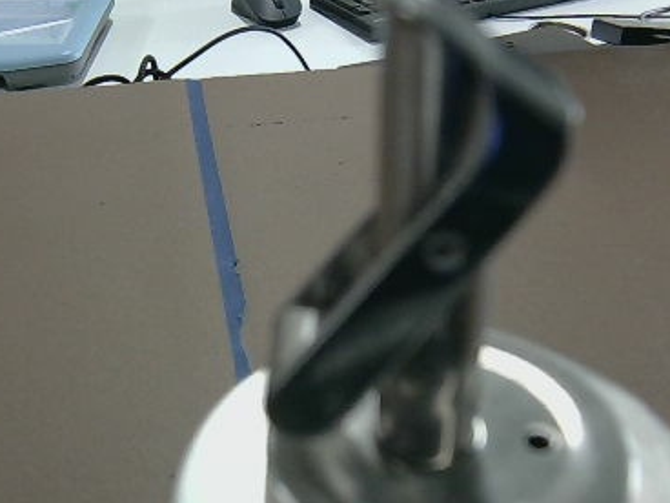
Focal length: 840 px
Prompt: Of the surface at (228, 110) and the surface at (386, 279), which is a longer way from the camera?
Response: The surface at (228, 110).

Prompt: In this picture, how far from the camera is the surface at (162, 252)?
Response: About 41.1 centimeters.

Prompt: Camera-wise, the surface at (414, 17) or the surface at (8, 463), which is closer?
Response: The surface at (414, 17).

Prompt: Work out how far the surface at (121, 102) is from the camera's viewpoint.
Response: About 55.2 centimeters.

Prompt: If I'm looking through this camera, how far away is the surface at (172, 22)?
Response: About 96.6 centimeters.

